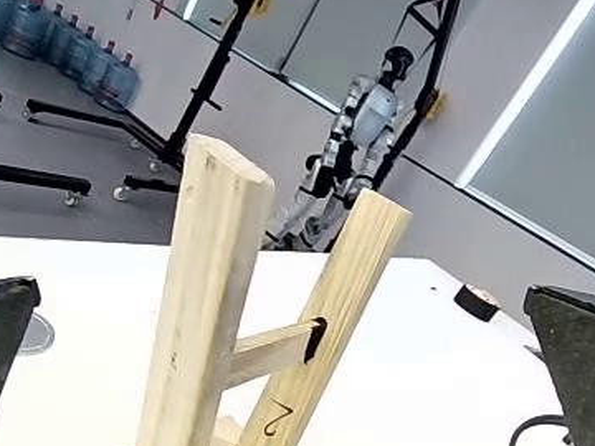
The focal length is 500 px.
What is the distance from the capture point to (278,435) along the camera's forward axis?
0.34m

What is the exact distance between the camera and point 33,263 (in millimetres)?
478

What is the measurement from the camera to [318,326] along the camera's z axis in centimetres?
33.1

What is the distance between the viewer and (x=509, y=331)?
4.179ft

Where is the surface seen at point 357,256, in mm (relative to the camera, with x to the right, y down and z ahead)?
(40, 23, 331)

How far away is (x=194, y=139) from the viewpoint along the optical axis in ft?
0.64

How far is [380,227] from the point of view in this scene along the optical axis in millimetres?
326

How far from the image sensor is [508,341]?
1184 millimetres

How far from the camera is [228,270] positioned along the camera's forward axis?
198 millimetres

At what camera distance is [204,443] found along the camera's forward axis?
250 millimetres
